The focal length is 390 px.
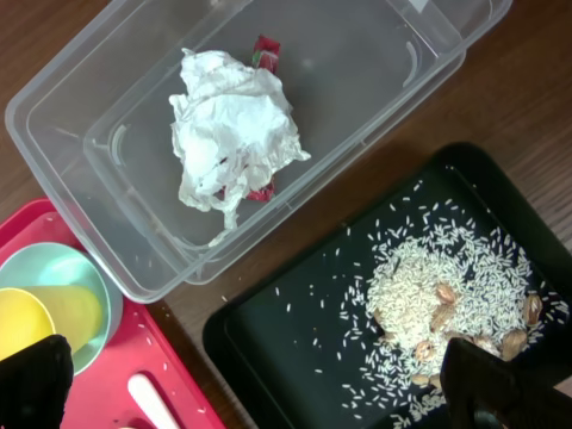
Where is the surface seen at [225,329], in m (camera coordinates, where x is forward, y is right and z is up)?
(0.351, -0.055, -0.105)

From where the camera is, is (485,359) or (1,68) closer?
(485,359)

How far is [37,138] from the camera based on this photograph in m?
0.28

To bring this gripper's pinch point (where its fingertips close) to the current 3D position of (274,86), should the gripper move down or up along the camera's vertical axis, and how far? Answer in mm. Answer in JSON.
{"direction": "up", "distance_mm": 137}

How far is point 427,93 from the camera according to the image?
347 millimetres

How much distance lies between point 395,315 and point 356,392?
0.08 m

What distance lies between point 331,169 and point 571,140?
198 millimetres

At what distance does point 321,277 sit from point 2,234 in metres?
0.32

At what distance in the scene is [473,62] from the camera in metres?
0.34

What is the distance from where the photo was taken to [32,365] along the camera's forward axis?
0.07 meters

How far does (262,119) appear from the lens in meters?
0.31

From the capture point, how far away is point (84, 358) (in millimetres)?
314

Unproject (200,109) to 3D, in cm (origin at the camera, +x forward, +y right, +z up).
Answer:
(30.1, -6.7, 8.3)

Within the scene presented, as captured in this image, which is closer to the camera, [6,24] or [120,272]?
[120,272]

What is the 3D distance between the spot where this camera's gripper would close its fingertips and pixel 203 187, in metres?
0.24

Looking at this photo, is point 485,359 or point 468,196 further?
point 468,196

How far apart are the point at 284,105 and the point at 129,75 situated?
0.483ft

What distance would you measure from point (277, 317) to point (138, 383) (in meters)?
0.14

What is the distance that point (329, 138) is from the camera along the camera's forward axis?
0.35 meters

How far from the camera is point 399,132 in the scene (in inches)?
13.72

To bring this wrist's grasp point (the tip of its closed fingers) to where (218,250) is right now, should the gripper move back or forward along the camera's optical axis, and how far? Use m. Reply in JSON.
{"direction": "forward", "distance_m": 0.162}

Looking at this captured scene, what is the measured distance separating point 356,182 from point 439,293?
0.12 meters

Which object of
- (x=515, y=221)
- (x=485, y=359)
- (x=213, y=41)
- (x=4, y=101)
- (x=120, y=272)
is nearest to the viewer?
(x=485, y=359)

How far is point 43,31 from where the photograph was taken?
1.244ft

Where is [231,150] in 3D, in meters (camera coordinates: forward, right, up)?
(0.314, -0.045, 0.052)

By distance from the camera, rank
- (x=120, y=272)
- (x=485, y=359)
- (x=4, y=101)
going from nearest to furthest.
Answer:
(x=485, y=359), (x=120, y=272), (x=4, y=101)

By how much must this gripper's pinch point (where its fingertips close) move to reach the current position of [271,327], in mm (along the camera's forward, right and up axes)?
(255, -6, -67)
